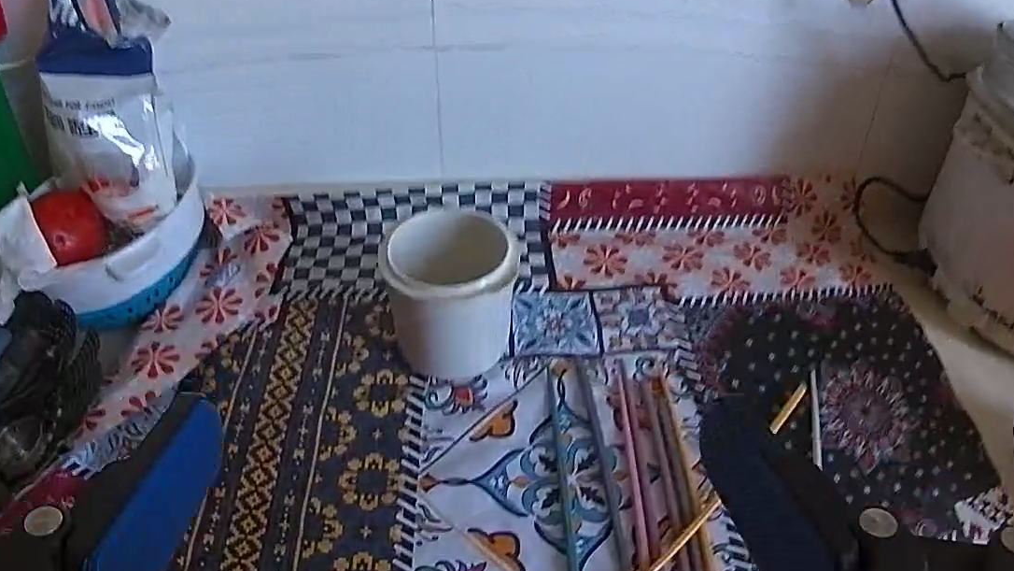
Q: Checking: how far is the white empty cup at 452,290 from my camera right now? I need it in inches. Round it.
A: Along the camera's viewing axis, the white empty cup at 452,290 is 14 in out.
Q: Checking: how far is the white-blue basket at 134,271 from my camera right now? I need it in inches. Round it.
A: Along the camera's viewing axis, the white-blue basket at 134,271 is 15 in out.
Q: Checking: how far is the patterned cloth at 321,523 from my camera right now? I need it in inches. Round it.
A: Along the camera's viewing axis, the patterned cloth at 321,523 is 12 in out.
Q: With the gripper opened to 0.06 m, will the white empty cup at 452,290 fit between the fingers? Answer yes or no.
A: no
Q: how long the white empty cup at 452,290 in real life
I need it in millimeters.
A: The maximum extent of the white empty cup at 452,290 is roughly 124 mm.
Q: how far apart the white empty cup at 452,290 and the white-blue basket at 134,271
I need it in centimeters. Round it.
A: The vector from the white empty cup at 452,290 to the white-blue basket at 134,271 has a length of 24 cm.
